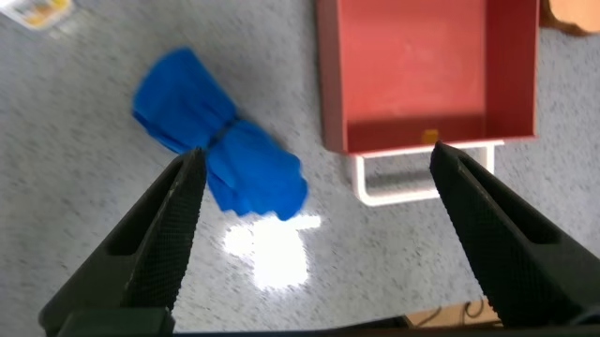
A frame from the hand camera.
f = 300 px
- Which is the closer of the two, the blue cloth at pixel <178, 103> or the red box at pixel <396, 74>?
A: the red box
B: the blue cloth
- B: the blue cloth
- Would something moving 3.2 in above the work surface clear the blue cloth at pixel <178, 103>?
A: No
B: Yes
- B: Yes
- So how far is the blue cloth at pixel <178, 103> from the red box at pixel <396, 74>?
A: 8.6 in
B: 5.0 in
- A: 8.6 in
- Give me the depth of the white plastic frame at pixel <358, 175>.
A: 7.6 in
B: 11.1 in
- B: 11.1 in
